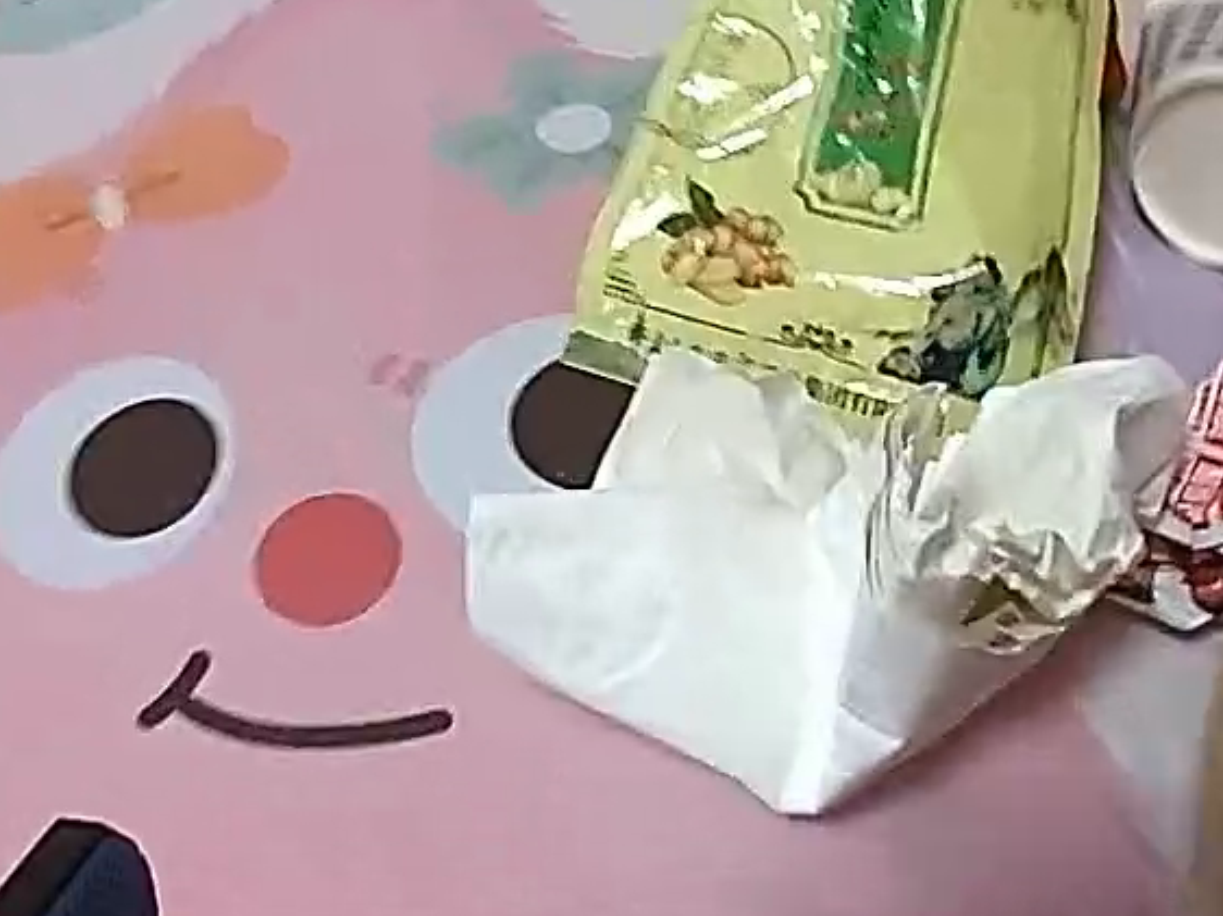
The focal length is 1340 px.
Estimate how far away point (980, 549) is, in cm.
20.3
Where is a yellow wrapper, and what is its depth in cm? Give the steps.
Pixel: (854, 190)
Edges: (655, 89), (1099, 166)
Size in pixels = sqrt((1099 - 655)**2 + (166 - 89)**2) = 451 px
Physical size ~ 10.8 cm
Depth = focal length * physical size / size in pixels = 1340 * 10.8 / 451 = 32.1 cm
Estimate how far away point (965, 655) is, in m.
0.207
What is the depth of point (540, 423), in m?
0.309
